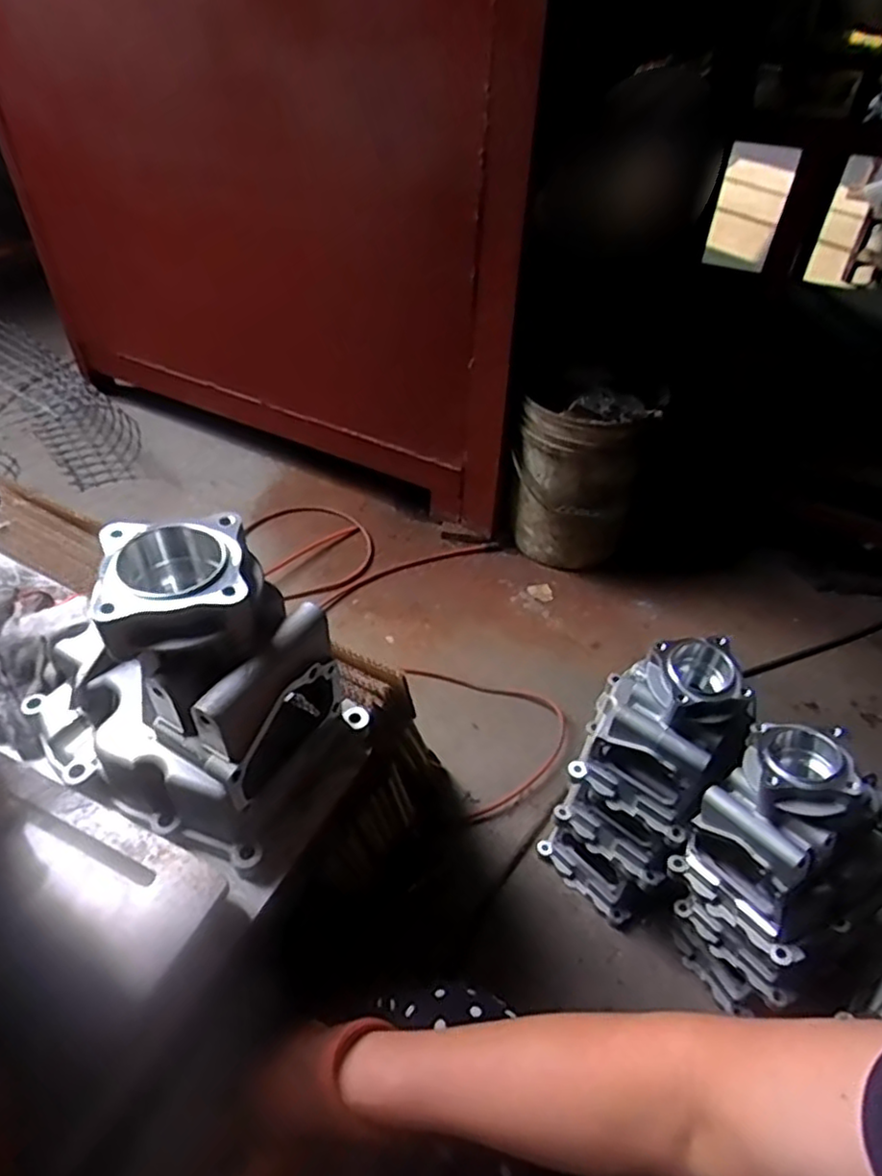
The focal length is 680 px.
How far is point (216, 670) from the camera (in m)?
0.408
